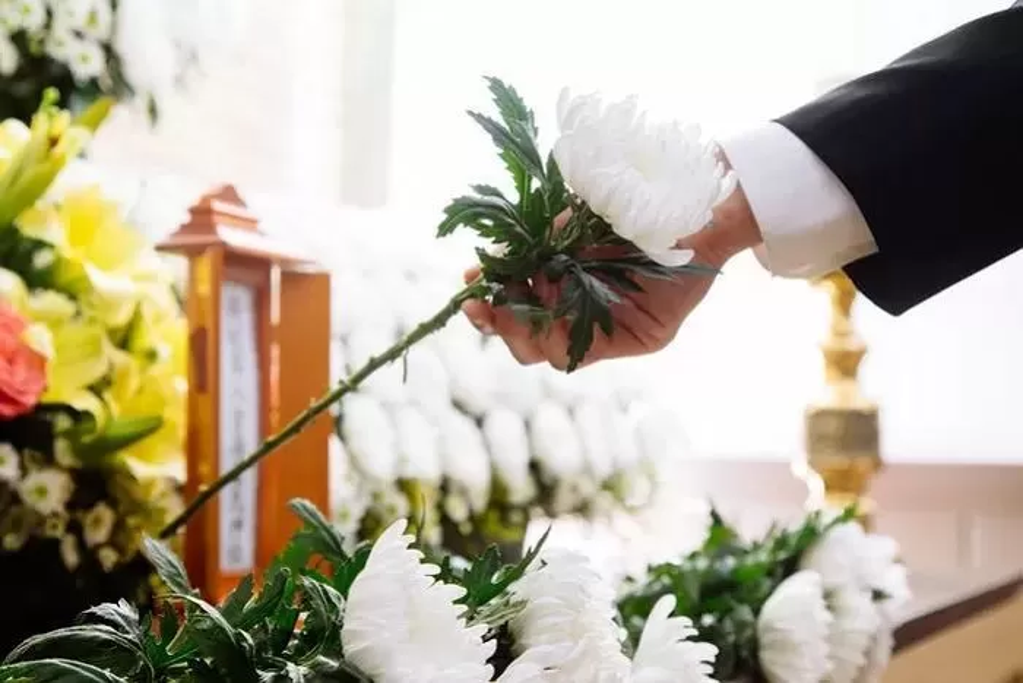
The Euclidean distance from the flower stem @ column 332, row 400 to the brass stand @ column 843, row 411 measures 1.0m.
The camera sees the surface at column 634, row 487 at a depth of 1.5m.
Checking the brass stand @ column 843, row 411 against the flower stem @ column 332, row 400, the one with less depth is the flower stem.
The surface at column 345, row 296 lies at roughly 1.4m from the camera.
